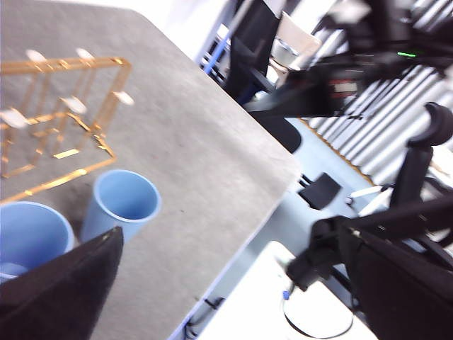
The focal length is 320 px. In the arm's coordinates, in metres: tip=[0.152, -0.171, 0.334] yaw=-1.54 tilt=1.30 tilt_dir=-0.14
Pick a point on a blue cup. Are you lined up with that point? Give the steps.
Blue cup: pixel (124, 202)
Where the gripper would land if lowered vertically: below the image
Gap right in the image ≈ -0.020 m
Gap up in the image ≈ 0.244 m
Image right, in the arm's axes = (cos(yaw), sin(yaw)) = (cos(-1.54), sin(-1.54)) = (0.031, -1.000)
Image up, in the arm's axes = (-sin(yaw), cos(yaw)) = (1.000, 0.031)
Move = gap right × image right + gap up × image up = -0.020 × (0.031, -1.000) + 0.244 × (1.000, 0.031) = (0.243, 0.028) m
Target = tip + move = (0.152, -0.171) + (0.243, 0.028) = (0.395, -0.143) m
Distance to move = √(0.243² + 0.028²) = 0.245 m
Lined up (within 0.02 m)? 0.245 ≥ 0.02, so no
